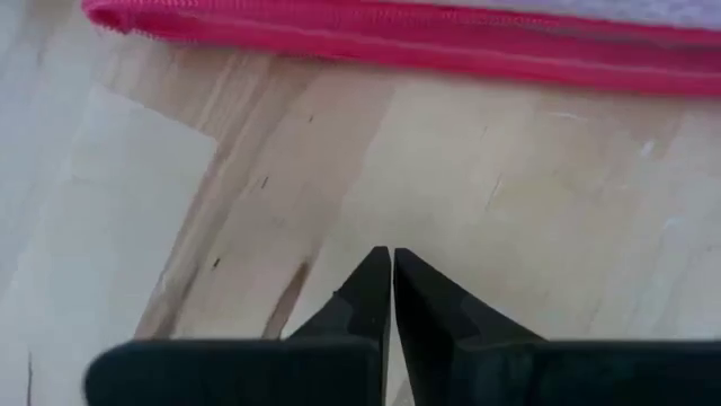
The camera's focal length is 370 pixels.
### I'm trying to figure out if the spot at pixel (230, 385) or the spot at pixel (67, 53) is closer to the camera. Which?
The spot at pixel (230, 385).

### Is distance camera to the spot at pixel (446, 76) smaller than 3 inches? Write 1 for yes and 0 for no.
0

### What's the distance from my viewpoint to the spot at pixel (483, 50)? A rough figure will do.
4 inches.

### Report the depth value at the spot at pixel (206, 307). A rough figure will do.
5 inches.

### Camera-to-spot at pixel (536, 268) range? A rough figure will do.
5 inches.

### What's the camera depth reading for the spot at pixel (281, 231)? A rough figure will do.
5 inches.

